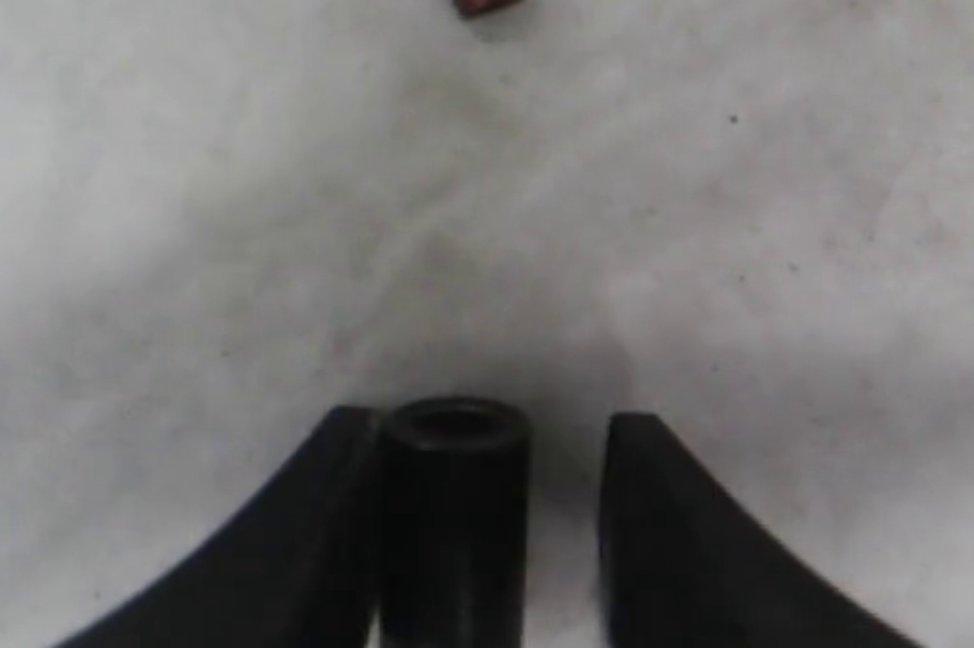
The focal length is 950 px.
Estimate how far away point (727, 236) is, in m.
0.12
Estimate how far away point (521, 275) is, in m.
0.12
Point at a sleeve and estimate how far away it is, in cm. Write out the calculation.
Pixel: (452, 556)
Edge pixels: (378, 560), (525, 560)
Span in the image = 525 - 378 = 147 px
Physical span ~ 1.6 cm
Depth = focal length * physical span / span in the image = 950 * 1.6 / 147 = 10.3 cm
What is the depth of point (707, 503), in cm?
9.2
